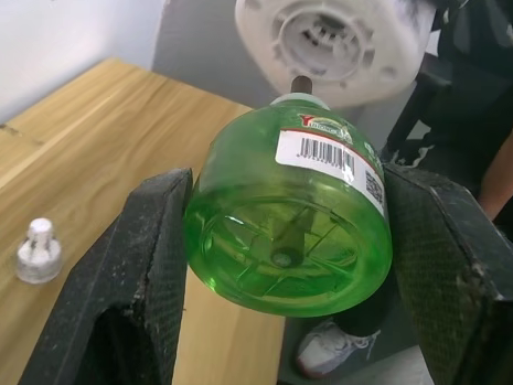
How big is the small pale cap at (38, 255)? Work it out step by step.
Real size ~ 4.3 cm
Edges: (38, 218), (38, 284)
Apparent size = 284 - 218 = 66 px
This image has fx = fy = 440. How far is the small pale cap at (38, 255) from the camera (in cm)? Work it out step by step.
Depth = focal length * real size / apparent size = 440 * 4.3 / 66 = 28.7 cm
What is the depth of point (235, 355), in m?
0.275
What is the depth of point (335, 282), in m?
0.092
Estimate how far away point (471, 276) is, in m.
0.061
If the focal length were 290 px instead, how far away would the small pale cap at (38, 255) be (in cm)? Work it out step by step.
Depth = focal length * real size / apparent size = 290 * 4.3 / 66 = 18.9 cm
